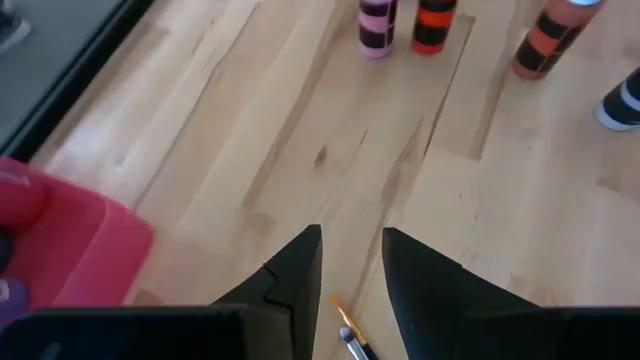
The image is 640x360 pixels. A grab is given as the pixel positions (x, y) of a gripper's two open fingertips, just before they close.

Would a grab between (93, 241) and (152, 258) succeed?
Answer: Yes

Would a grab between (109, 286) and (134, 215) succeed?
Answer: No

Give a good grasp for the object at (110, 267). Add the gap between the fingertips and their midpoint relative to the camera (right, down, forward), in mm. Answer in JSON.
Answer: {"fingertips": [[92, 316], [142, 199]], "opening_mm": 87, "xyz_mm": [-151, 53, 237]}

